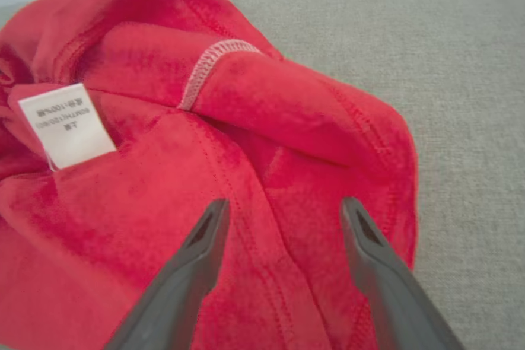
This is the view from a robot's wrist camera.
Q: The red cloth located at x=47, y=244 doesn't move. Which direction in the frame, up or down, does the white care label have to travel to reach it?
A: down
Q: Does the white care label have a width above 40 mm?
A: no
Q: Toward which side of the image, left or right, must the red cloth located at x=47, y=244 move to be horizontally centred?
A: right
